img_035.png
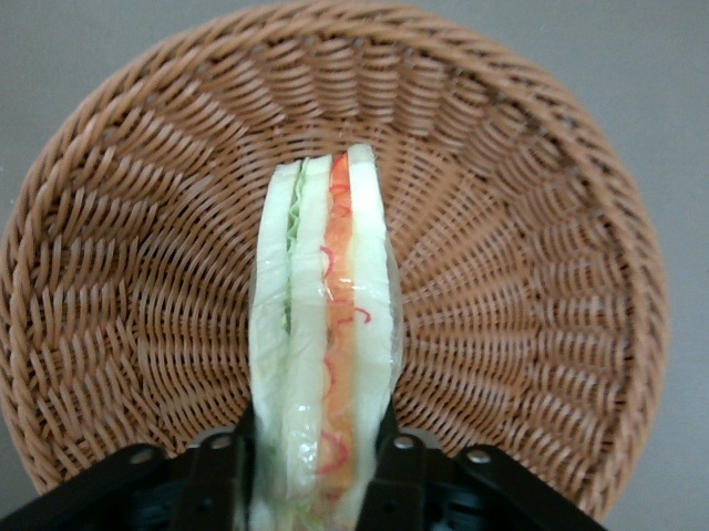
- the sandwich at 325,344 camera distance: 13.7 cm
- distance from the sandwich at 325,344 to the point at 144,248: 13.6 cm
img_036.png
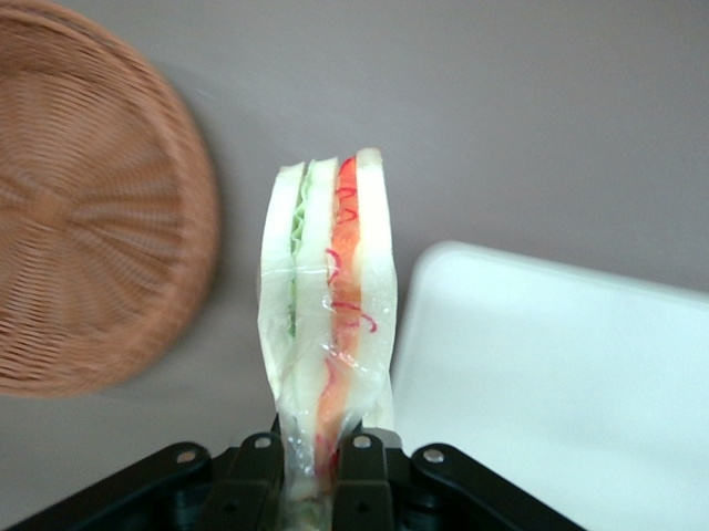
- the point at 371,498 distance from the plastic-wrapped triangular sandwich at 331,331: 5.9 cm
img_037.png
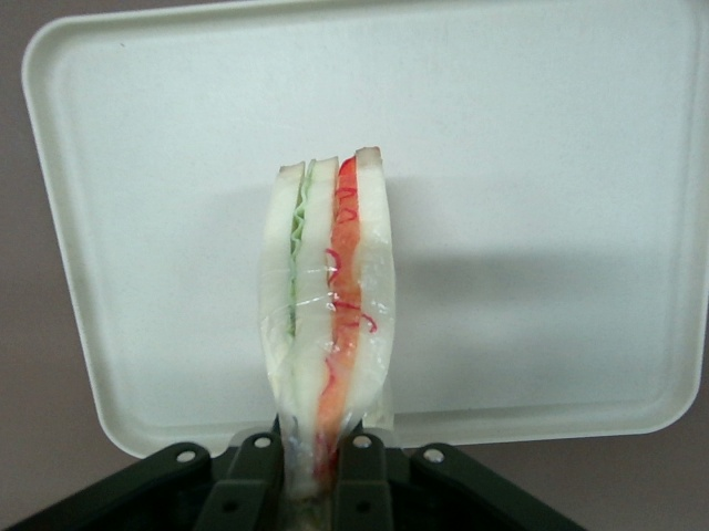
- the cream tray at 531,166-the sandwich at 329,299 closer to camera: the sandwich
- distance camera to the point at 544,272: 26.0 cm
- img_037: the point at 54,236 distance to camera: 26.5 cm
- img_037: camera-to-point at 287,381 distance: 13.2 cm
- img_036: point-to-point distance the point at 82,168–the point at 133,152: 4.5 cm
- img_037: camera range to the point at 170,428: 29.0 cm
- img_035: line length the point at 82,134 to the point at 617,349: 24.5 cm
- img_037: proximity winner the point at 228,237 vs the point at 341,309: the point at 341,309
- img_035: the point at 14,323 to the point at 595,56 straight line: 30.8 cm
